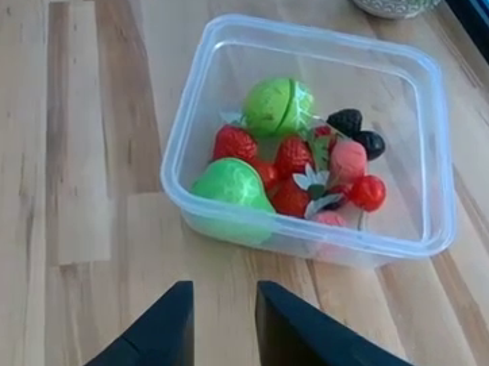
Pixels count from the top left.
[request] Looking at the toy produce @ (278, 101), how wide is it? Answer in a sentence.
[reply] It's about 5.2 cm across.
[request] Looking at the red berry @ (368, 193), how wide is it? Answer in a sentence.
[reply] It's about 2.2 cm across.
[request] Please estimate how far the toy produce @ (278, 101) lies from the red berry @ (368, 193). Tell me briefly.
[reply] Approximately 9.0 cm.
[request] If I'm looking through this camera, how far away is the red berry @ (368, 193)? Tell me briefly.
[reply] About 30.8 cm from the camera.
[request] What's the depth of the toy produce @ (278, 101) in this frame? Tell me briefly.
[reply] Looks like 31.4 cm.
